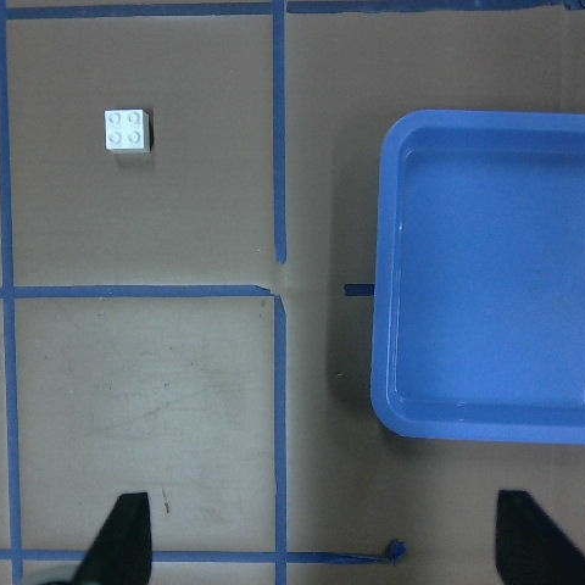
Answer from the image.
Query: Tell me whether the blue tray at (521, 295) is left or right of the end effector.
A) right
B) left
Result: A
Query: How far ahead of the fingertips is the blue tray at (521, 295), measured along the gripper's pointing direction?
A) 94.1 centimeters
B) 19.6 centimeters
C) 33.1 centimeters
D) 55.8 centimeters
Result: C
